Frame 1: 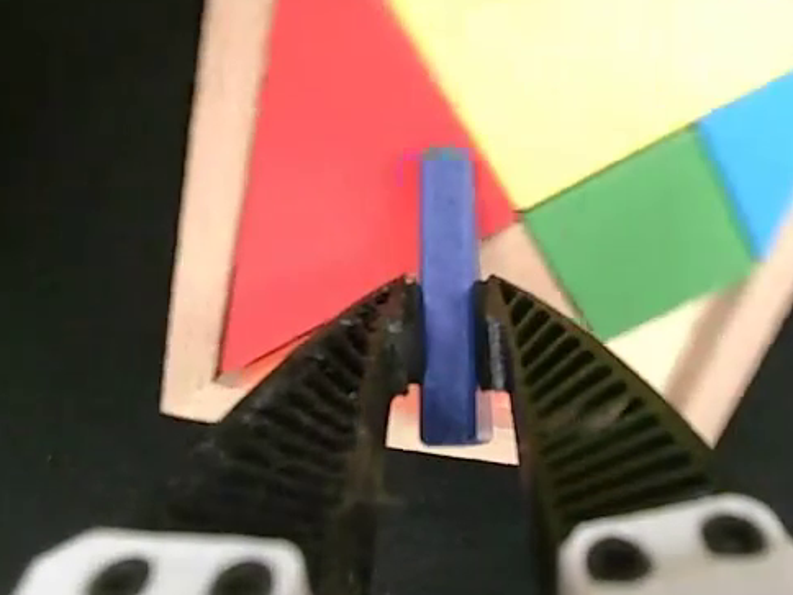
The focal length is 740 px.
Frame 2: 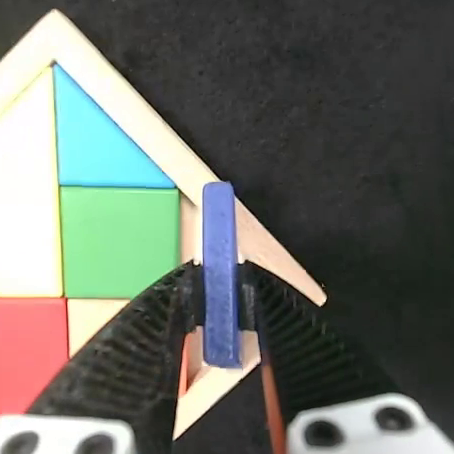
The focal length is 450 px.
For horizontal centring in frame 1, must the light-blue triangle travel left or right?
Left
